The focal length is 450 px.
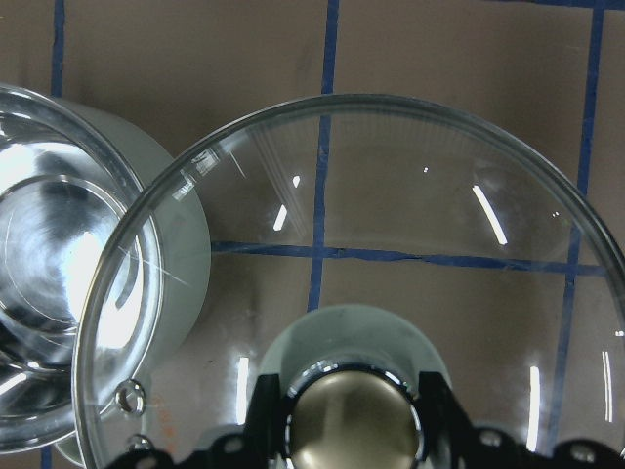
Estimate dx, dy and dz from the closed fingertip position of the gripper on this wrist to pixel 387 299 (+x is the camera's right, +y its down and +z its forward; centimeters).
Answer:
(5.5, 0.2, 25.8)

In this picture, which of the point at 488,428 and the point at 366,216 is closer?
the point at 488,428

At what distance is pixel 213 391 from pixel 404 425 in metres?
0.272

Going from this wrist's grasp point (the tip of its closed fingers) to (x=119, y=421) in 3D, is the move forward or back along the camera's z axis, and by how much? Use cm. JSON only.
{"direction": "forward", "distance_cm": 4.8}

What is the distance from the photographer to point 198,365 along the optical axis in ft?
1.225

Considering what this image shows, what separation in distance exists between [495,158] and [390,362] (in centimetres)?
11.1

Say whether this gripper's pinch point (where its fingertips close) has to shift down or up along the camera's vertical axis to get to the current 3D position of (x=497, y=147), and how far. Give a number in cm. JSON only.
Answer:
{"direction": "up", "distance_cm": 9.5}

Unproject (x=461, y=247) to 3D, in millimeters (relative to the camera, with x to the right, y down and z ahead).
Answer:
(133, 12, 411)

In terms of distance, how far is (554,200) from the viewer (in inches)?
7.60

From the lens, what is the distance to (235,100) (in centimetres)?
40.6

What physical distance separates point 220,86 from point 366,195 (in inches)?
6.42

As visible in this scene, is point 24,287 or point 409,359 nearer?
point 409,359

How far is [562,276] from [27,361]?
1.522 feet

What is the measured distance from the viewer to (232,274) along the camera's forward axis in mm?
412

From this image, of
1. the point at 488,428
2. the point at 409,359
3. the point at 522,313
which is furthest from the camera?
the point at 522,313

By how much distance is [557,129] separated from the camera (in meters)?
0.407

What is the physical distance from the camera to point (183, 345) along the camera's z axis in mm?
376

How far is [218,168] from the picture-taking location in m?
0.220

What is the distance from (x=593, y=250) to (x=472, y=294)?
0.237 metres

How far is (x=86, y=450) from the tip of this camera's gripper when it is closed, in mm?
118

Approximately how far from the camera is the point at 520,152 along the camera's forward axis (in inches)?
7.40

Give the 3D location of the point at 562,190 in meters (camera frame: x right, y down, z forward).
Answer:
(0.103, -0.018, 0.188)

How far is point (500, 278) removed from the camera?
416 millimetres

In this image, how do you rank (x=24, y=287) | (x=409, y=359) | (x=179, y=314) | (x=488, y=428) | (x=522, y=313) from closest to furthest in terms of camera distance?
(x=488, y=428)
(x=409, y=359)
(x=179, y=314)
(x=24, y=287)
(x=522, y=313)

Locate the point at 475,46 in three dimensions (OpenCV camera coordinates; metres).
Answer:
(0.142, -0.167, 0.402)

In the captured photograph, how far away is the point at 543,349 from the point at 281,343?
0.350 m
